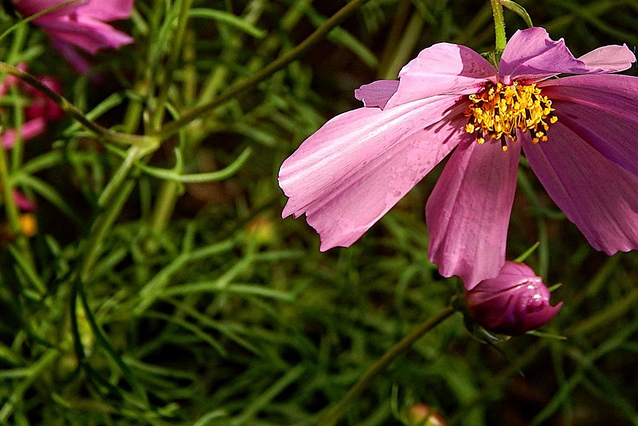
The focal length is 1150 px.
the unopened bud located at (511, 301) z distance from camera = 168mm.
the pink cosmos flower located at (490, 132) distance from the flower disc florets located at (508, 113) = 8mm.
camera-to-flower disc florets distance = 174mm.
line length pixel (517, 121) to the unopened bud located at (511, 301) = 28mm.
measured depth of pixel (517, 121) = 179mm.
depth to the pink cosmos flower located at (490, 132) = 182mm.
